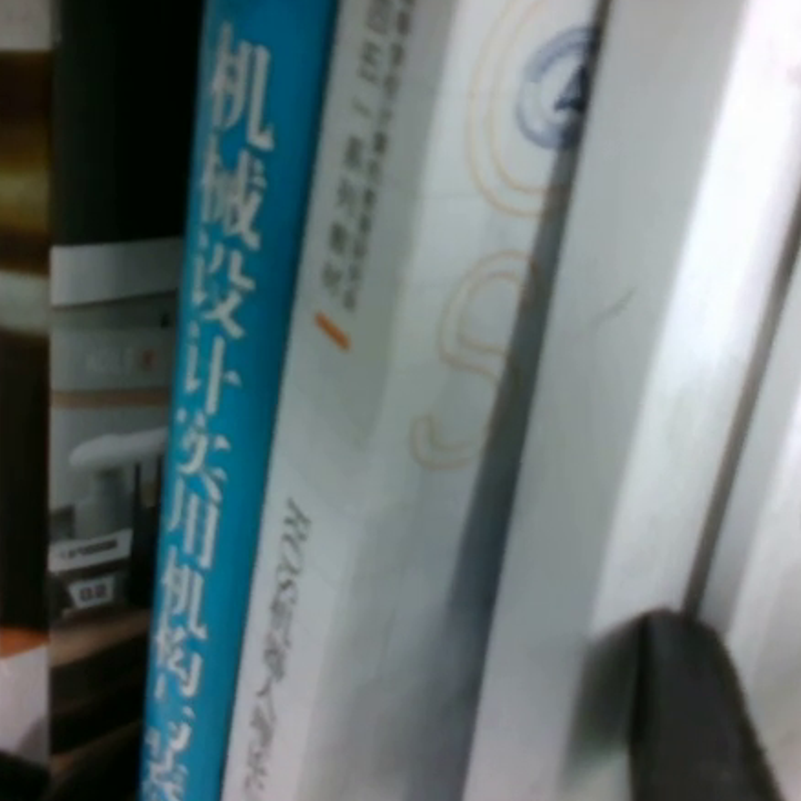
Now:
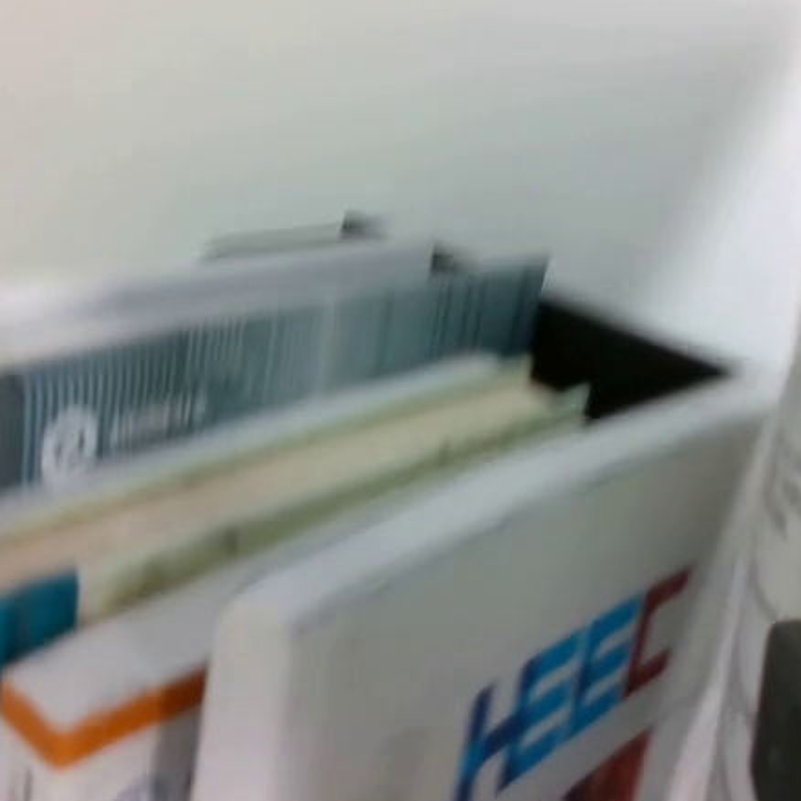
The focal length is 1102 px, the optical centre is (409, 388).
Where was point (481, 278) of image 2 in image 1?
out of view
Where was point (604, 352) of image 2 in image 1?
out of view
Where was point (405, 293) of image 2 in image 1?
out of view
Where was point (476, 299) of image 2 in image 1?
out of view
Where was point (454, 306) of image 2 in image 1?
out of view
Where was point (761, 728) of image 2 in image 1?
on the gripper
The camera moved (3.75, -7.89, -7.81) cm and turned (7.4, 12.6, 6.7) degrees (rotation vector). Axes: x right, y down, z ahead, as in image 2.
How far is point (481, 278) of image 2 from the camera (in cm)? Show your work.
Match in image 1: out of view, so can't triangulate
Estimated depth ≈ 31.3 cm
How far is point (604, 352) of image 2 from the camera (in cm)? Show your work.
Match in image 1: out of view, so can't triangulate
Estimated depth ≈ 33.1 cm
